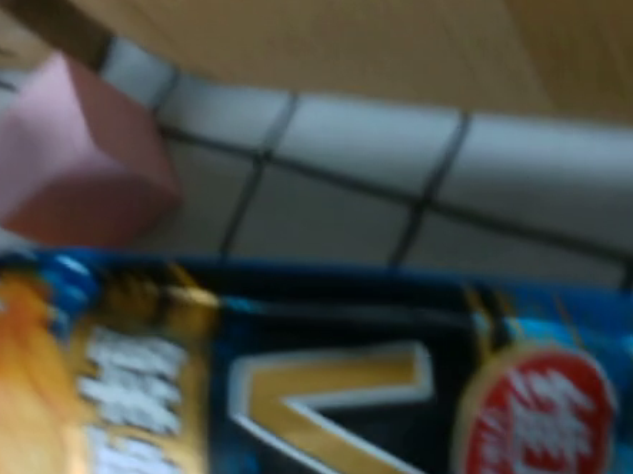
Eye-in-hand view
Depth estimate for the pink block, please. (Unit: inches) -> 8.3 inches
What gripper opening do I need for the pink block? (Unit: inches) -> 1.8 inches
